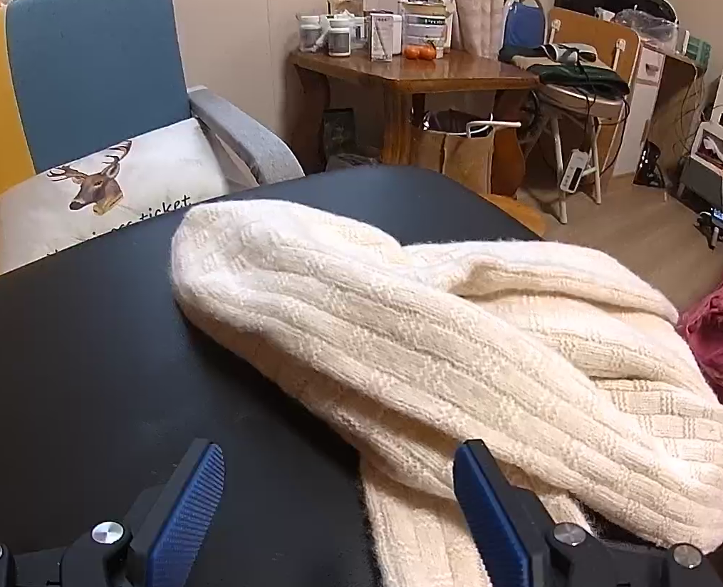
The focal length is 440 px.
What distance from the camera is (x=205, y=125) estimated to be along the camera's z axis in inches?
32.50

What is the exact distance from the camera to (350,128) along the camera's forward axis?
4.161 feet

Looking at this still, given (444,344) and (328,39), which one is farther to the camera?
(328,39)

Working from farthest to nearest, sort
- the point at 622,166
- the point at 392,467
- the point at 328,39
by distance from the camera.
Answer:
1. the point at 622,166
2. the point at 328,39
3. the point at 392,467

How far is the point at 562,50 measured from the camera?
4.094ft

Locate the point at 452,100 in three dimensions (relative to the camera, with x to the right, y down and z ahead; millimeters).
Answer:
(274, -573, 1201)

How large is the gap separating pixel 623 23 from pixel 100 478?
216.6 cm

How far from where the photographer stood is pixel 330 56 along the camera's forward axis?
107.2cm

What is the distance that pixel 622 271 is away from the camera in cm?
32.7

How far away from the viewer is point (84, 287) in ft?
1.20

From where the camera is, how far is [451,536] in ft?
0.65

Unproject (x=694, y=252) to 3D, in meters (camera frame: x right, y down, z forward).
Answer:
(1.369, -0.197, 1.424)

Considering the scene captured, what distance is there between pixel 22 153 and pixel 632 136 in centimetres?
214.3

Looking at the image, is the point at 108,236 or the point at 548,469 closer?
the point at 548,469

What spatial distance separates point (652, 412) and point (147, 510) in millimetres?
280

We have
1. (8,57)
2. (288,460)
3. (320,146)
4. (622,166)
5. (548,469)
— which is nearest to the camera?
(548,469)

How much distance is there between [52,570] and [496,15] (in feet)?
5.41

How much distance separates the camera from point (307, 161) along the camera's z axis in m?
1.37

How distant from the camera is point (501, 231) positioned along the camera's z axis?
1.483ft

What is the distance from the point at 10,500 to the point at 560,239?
1.54m

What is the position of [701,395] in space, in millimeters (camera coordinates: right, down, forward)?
(246, 66, 239)

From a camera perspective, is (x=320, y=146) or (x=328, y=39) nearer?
(x=328, y=39)

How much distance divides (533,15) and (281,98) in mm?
1050
